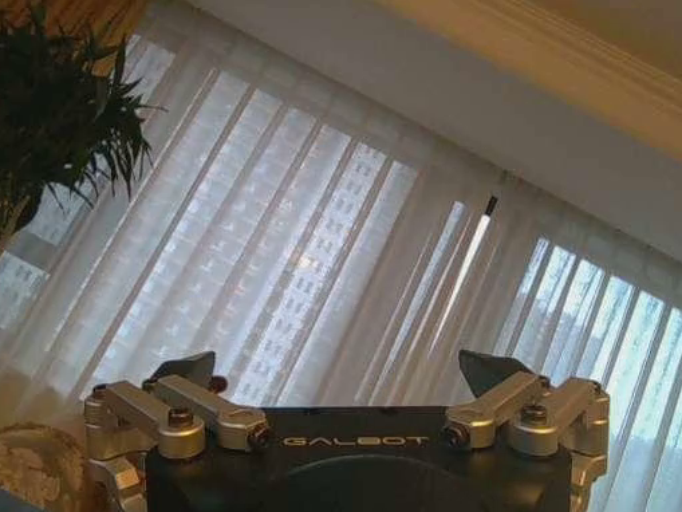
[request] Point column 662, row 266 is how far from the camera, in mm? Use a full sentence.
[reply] The estimated depth of point column 662, row 266 from the camera is 2714 millimetres.
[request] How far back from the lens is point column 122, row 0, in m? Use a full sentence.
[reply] Point column 122, row 0 appears at a camera distance of 2.271 metres.
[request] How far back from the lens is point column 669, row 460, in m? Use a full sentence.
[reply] Point column 669, row 460 is at a depth of 2.553 metres.
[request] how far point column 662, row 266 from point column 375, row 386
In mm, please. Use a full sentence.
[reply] Point column 375, row 386 lies at a distance from point column 662, row 266 of about 1584 millimetres.
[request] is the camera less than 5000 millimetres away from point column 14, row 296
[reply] yes
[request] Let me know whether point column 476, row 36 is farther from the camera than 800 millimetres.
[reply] yes
